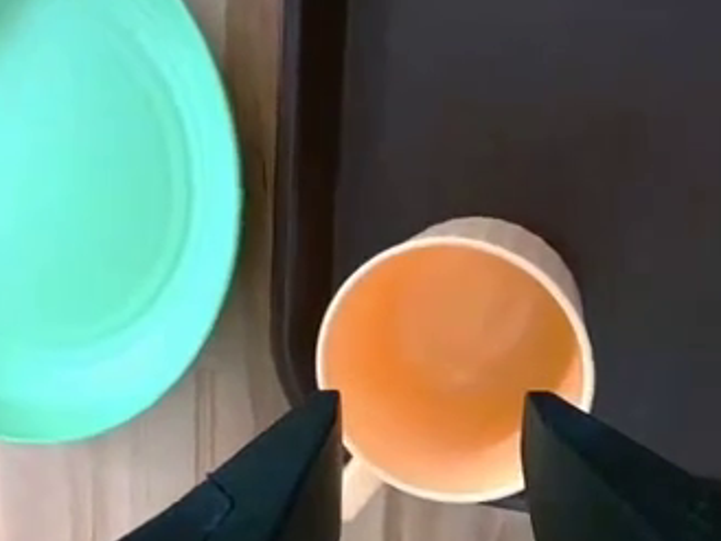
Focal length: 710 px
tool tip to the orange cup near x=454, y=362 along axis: 18.5 centimetres.
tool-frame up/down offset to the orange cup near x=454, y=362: Down 7.3 centimetres.
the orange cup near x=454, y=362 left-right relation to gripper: Right.
